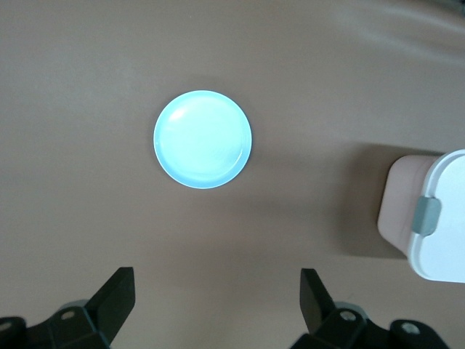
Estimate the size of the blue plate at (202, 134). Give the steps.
Physical size: about 18.5 cm
Edges: (153, 139), (251, 139)
Size in pixels = 251 - 153 = 98 px
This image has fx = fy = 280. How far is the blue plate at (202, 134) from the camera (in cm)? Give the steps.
Depth = focal length * physical size / size in pixels = 280 * 18.5 / 98 = 52.9 cm
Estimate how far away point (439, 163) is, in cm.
46.4
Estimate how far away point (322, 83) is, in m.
0.563
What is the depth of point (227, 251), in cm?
60.2
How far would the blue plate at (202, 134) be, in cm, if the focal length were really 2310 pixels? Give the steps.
Depth = focal length * physical size / size in pixels = 2310 * 18.5 / 98 = 436.1 cm
